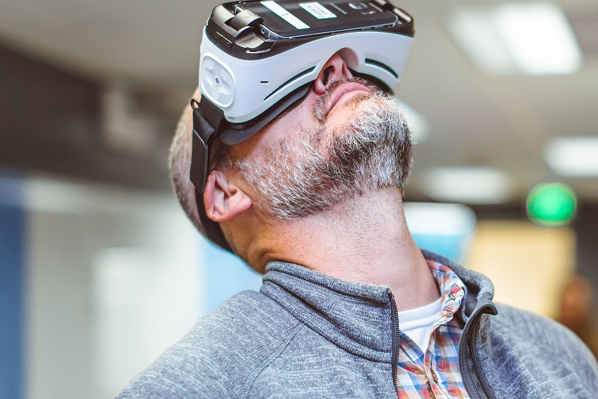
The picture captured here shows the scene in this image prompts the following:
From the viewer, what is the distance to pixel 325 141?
0.92 m

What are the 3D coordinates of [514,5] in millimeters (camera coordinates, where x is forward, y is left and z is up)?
(2223, -779, 701)

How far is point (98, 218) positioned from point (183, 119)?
1622 millimetres

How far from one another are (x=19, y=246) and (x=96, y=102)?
87 cm

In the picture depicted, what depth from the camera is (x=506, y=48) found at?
2.71m

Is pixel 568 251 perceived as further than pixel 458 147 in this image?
Yes

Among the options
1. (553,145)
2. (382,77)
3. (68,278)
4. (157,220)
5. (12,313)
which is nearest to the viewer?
(382,77)

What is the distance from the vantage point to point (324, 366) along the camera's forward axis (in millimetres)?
776

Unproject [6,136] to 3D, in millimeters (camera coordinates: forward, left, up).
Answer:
(2123, 994, 213)

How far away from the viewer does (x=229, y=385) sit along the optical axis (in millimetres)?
735

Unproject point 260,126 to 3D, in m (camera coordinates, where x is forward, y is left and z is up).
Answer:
(0.94, 0.06, 0.11)

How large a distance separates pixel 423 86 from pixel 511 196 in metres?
4.82

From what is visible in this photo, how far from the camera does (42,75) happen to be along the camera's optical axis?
93.8 inches

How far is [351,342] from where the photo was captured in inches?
32.0

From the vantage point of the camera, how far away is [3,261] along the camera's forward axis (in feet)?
6.36

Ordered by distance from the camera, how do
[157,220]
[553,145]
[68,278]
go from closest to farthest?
[68,278] → [157,220] → [553,145]

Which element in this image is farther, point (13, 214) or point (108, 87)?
point (108, 87)

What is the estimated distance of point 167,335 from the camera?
309 cm

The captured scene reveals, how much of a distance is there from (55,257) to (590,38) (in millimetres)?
2346

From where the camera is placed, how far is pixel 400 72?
1067mm

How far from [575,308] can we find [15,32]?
451cm

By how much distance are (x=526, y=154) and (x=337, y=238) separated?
180 inches

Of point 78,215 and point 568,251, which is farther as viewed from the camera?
point 568,251
